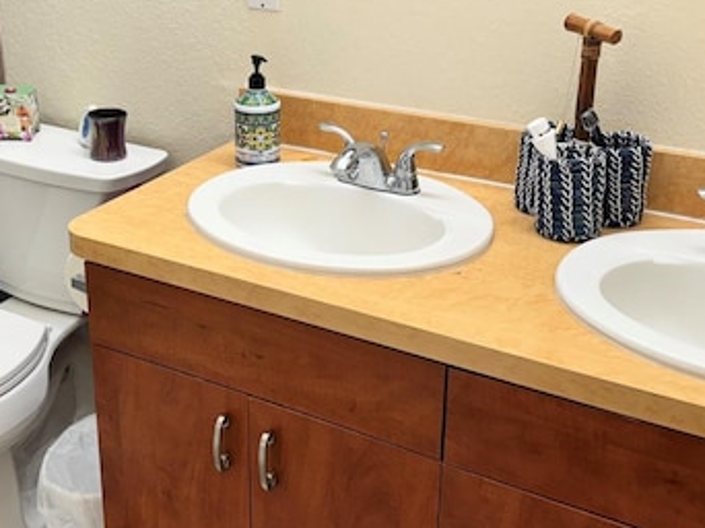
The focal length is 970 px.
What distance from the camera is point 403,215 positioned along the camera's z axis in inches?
60.3

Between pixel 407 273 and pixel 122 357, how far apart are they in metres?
0.47

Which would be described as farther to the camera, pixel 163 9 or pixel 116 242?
pixel 163 9

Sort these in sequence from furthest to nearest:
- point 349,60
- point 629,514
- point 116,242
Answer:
point 349,60 → point 116,242 → point 629,514

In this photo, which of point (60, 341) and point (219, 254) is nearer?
point (219, 254)

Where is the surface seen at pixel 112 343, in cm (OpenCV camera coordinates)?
(-37, 12, 146)

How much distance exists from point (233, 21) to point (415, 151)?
0.46 metres

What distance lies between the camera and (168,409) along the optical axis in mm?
1454

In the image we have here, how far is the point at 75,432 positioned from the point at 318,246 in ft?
2.21

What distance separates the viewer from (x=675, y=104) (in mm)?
1482

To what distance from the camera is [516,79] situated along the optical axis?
5.12 ft

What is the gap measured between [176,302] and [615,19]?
767 mm

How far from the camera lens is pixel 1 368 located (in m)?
1.73

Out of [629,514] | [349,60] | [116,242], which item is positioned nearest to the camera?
[629,514]

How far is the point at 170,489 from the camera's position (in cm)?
152

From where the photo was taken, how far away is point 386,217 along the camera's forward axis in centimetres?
155

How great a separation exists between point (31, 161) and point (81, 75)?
0.23 meters

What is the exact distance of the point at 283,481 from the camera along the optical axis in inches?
55.0

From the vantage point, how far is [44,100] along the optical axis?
202 centimetres

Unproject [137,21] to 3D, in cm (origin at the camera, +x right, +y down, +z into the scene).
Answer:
(-42, -47, 184)

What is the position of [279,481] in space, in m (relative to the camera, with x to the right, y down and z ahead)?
(-0.11, 0.31, 1.40)

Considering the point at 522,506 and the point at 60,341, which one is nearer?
the point at 522,506

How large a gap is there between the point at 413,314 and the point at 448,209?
0.32 meters
